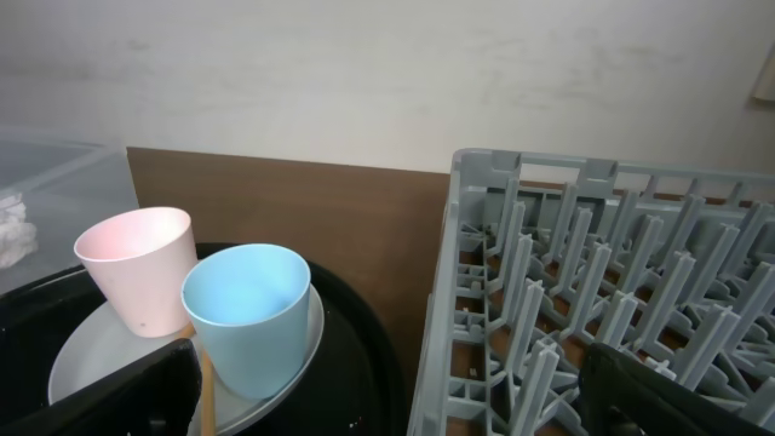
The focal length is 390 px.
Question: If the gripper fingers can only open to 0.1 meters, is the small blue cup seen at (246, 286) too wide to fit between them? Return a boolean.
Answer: False

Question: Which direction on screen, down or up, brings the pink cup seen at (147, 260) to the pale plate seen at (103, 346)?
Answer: Down.

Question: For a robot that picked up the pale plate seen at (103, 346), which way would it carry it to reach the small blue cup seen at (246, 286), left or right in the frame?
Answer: Right.

